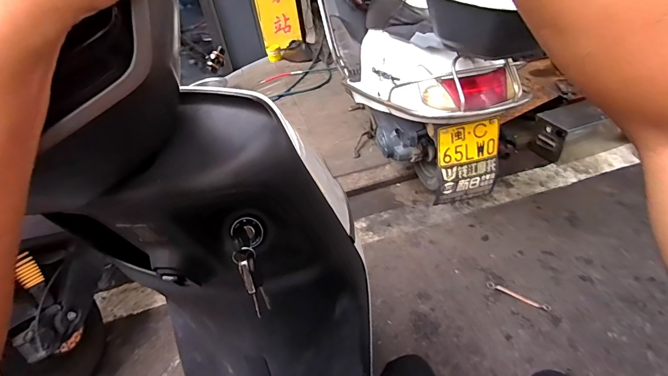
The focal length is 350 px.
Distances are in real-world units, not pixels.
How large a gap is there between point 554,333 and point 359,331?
2.385ft

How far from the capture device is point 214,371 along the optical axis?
0.67 metres

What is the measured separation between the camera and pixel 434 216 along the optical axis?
1447mm

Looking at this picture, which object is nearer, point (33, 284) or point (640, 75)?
point (640, 75)

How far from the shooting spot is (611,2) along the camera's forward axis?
7.42 inches

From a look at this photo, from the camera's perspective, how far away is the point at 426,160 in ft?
4.83

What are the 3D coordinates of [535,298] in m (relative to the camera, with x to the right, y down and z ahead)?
(0.632, 0.346, 1.104)

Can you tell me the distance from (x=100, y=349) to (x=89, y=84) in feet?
3.86

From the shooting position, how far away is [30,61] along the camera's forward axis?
170 mm

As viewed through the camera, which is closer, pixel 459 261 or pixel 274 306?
pixel 274 306

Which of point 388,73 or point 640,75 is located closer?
point 640,75

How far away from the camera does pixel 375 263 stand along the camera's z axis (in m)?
1.30

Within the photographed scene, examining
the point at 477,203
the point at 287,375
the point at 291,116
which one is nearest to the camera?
the point at 287,375

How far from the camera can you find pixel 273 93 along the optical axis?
236.7cm

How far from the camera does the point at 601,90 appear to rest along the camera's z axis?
23.5 cm

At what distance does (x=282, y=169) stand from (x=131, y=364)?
1104 millimetres

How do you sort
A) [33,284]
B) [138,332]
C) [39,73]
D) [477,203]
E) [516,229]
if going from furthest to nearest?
[477,203] → [516,229] → [138,332] → [33,284] → [39,73]

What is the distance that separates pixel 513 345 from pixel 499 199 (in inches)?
25.08

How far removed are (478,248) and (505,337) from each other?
1.113 feet

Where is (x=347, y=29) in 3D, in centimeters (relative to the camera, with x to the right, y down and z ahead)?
(7.4, -85.4, 191.6)

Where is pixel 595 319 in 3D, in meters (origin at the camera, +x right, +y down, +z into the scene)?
(0.766, 0.385, 1.027)

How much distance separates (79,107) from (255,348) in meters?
0.49

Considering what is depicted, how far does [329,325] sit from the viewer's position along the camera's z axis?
23.23 inches
